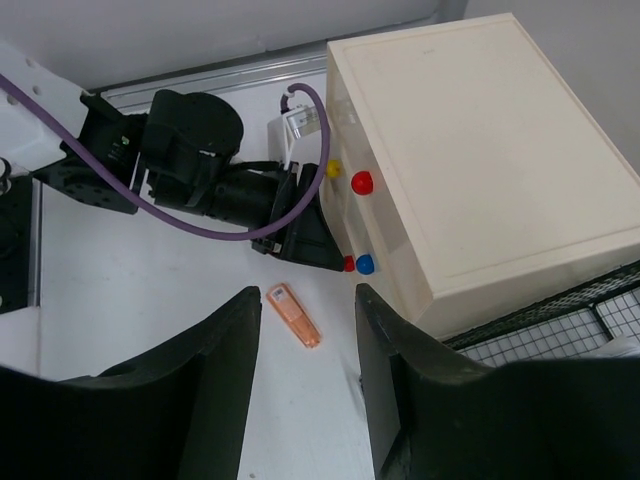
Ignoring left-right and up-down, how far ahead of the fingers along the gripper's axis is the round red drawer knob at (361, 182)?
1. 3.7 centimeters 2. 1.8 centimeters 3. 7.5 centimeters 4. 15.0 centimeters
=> 4
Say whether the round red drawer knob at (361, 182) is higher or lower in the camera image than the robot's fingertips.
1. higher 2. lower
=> 1
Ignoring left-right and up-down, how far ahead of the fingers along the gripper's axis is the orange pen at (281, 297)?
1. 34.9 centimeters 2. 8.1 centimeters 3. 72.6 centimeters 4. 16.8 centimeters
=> 4
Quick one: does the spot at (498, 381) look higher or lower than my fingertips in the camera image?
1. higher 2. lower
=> 2
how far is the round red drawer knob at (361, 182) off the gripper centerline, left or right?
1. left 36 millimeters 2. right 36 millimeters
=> 2
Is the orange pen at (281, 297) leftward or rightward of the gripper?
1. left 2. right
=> 1
